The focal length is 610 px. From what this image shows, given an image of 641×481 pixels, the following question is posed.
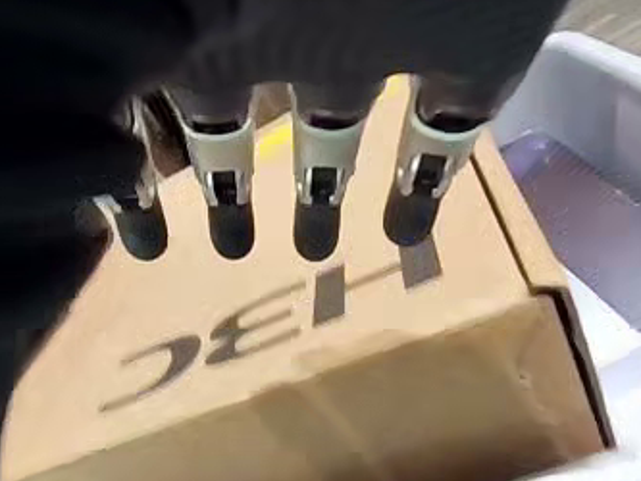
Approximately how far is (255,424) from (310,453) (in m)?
0.022

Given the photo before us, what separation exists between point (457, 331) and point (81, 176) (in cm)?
13.2

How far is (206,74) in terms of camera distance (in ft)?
0.282

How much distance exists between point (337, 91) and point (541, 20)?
0.098ft

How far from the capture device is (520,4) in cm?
8.1

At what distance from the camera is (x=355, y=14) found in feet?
0.247

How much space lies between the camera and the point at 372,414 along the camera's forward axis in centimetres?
18.7

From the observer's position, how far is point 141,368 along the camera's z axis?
215 mm

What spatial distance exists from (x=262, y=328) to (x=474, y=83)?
12.7 centimetres

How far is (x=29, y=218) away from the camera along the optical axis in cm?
5.9

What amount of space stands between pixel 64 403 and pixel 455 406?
0.143 m

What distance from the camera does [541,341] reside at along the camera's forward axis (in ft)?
0.575

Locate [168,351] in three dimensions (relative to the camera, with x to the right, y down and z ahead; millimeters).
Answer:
(-56, 41, 218)

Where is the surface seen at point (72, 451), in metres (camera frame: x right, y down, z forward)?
(-0.087, 0.074, 0.197)

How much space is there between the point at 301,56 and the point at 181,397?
142 mm

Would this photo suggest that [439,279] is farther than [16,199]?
Yes

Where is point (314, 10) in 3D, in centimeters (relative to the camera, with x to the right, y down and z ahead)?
(-0.1, -2.6, 7.4)

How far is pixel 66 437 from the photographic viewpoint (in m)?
0.204

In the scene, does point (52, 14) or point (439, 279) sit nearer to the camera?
point (52, 14)

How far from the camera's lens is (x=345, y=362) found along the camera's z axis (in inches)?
7.01
